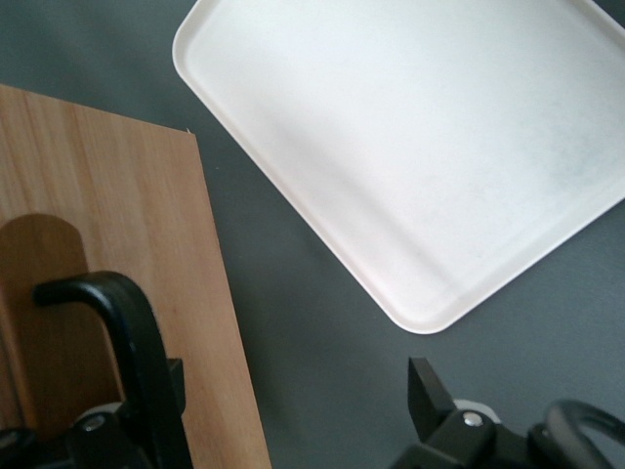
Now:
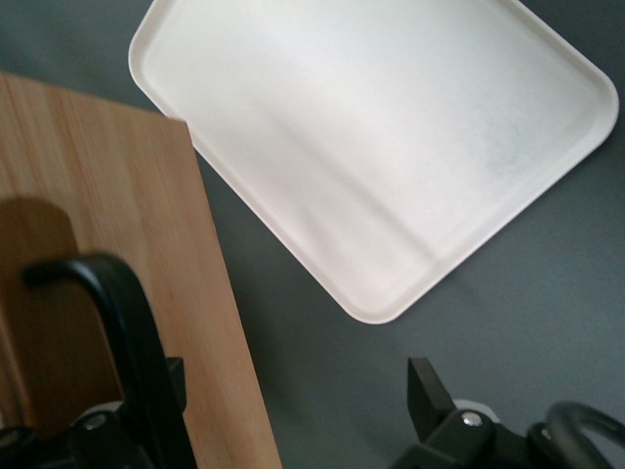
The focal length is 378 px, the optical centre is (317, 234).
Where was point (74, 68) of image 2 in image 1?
[113, 57]
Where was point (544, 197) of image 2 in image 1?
[611, 211]
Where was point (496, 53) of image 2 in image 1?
[568, 60]
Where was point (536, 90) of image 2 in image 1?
[610, 100]
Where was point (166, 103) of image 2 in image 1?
[210, 96]
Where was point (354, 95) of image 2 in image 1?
[412, 97]
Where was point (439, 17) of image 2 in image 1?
[510, 21]
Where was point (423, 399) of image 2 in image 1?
on the gripper
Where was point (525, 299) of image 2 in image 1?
[584, 315]
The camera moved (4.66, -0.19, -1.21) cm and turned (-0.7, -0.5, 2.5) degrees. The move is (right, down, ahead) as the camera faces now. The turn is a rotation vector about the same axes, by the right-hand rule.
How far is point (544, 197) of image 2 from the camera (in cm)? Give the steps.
Match in image 1: (611, 211)
Lens distortion: small
Without the rotation = (611, 211) rotated by (0.7, 0.5, -2.5) degrees = (615, 193)
Parallax in x = 615 − 544 = 71 px
Pixels from centre = 615 − 317 = 298 px
Depth = (focal length × move right − pixels from centre × move ahead) / parallax = (378 × 4.66 − 298 × (-1.21)) / 71 = (1761.48 − (-360.58)) / 71 = 2122.06 / 71 = 29.9 cm
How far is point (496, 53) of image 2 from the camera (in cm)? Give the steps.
Match in image 1: (568, 60)
Lens distortion: small
Without the rotation = (568, 60) rotated by (0.7, 0.5, -2.5) degrees = (566, 42)
Parallax in x = 566 − 496 = 70 px
Pixels from centre = 566 − 317 = 249 px
Depth = (focal length × move right − pixels from centre × move ahead) / parallax = (378 × 4.66 − 249 × (-1.21)) / 70 = (1761.48 − (-301.29)) / 70 = 2062.77 / 70 = 29.5 cm
